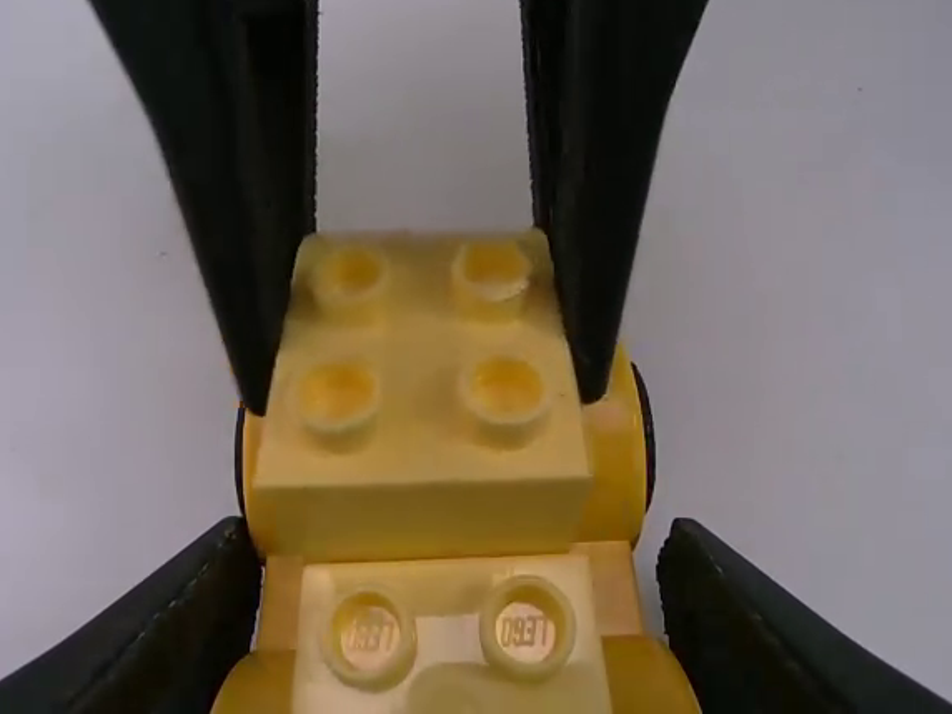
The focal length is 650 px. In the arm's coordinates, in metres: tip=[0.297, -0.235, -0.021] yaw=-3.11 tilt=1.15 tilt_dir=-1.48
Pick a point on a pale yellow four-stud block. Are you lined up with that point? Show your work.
Pale yellow four-stud block: pixel (423, 455)
Spot straight below the gripper: (453, 556)
Gap right in the picture ≈ 0.001 m
Gap up in the picture ≈ -0.001 m
Picture right, in the arm's axes = (cos(yaw), sin(yaw)) = (cos(-3.11), sin(-3.11)) = (-1.000, -0.032)
Picture up, in the arm's axes = (-sin(yaw), cos(yaw)) = (0.032, -1.000)
Move = gap right × picture right + gap up × picture up = 0.001 × (-1.000, -0.032) + (-0.001) × (0.032, -1.000) = (-0.001, 0.001) m
New position = tip + move = (0.297, -0.235) + (-0.001, 0.001) = (0.296, -0.234) m
Distance to move = √((-0.001)² + 0.001²) = 0.001 m
Lined up (within 0.02 m)? 0.001 < 0.02, so yes
